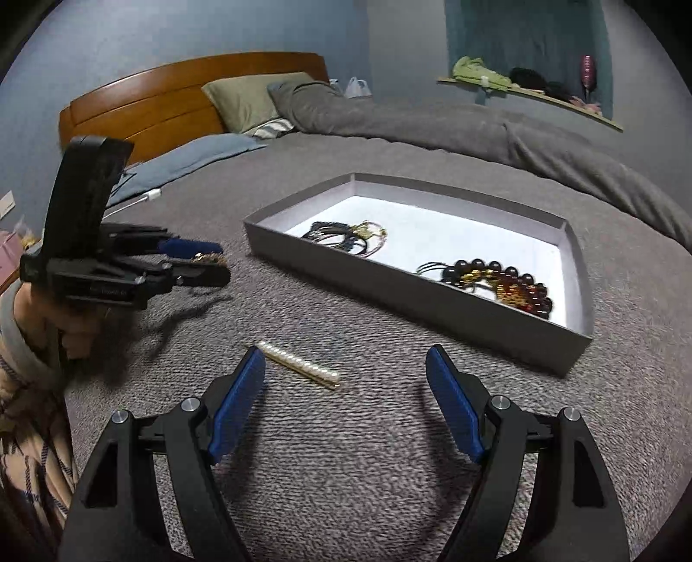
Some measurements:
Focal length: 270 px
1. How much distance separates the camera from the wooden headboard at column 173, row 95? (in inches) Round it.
34 in
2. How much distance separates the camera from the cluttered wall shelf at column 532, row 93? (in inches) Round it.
48 in
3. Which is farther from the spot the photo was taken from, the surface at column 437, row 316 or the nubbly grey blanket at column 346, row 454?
The surface at column 437, row 316
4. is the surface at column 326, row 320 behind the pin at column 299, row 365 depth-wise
Yes
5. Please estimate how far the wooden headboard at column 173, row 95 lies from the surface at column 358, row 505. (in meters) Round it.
1.54 m
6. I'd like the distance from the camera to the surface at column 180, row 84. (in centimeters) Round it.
87 cm
